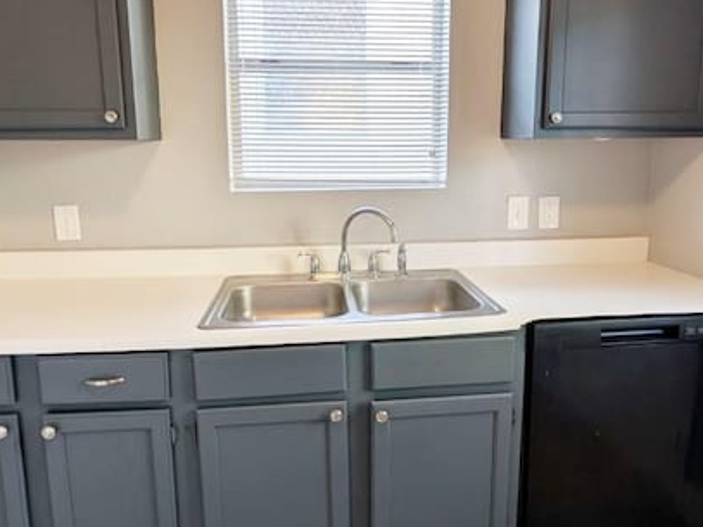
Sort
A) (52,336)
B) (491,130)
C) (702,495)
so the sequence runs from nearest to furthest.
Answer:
(52,336)
(702,495)
(491,130)

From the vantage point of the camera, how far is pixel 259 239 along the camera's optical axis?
2.13 meters

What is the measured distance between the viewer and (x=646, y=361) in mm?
1689

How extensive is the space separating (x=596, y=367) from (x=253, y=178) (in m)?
1.32

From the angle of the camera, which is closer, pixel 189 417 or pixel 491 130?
pixel 189 417

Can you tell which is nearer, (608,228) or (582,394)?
(582,394)

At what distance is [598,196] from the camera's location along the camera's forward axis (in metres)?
2.21

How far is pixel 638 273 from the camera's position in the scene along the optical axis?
6.79 feet

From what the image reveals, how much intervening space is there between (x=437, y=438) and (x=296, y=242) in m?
0.88

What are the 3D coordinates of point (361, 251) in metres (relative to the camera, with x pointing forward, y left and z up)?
(2.15, -0.04, 0.05)

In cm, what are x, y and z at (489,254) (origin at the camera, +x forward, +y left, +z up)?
(219, -54, 4)

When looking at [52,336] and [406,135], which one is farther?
[406,135]

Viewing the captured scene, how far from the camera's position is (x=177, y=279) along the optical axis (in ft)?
6.81

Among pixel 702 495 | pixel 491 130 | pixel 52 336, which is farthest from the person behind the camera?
pixel 491 130

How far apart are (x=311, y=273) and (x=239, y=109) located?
25.7 inches

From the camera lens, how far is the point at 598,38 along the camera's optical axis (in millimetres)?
1738

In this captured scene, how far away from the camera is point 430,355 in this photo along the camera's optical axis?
5.27 feet

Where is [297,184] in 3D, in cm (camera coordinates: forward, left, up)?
(211, 20, 30)

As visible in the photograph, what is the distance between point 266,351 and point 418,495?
630 mm

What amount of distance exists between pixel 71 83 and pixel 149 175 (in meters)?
0.45

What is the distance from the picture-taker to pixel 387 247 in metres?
2.17

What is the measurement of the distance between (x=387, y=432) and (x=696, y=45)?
5.10ft

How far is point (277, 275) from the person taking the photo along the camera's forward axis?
2117 mm
